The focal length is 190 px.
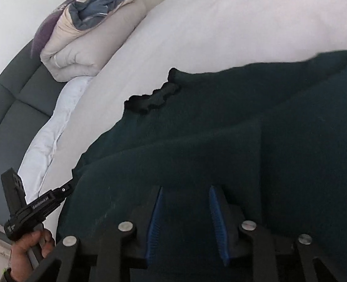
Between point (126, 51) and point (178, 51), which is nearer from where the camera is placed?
point (178, 51)

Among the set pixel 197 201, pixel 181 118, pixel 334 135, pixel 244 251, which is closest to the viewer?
pixel 244 251

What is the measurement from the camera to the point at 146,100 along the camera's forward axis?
0.916 ft

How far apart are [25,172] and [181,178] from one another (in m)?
1.08

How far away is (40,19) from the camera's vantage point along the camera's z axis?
148.9cm

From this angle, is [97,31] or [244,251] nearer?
[244,251]

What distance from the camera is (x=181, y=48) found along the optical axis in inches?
13.90

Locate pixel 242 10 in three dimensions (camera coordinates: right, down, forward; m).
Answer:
(0.116, -0.228, 0.266)

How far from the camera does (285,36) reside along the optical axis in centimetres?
16.7

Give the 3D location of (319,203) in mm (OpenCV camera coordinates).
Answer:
(78, 34, 78)

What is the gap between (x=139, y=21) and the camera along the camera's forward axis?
115.4 cm

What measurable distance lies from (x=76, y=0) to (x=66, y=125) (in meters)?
0.79

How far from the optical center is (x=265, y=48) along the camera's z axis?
0.18 meters

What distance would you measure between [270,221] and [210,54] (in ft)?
0.78

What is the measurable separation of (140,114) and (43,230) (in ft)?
0.87

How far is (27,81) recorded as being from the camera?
45.08 inches

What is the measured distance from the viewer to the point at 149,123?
9.77 inches
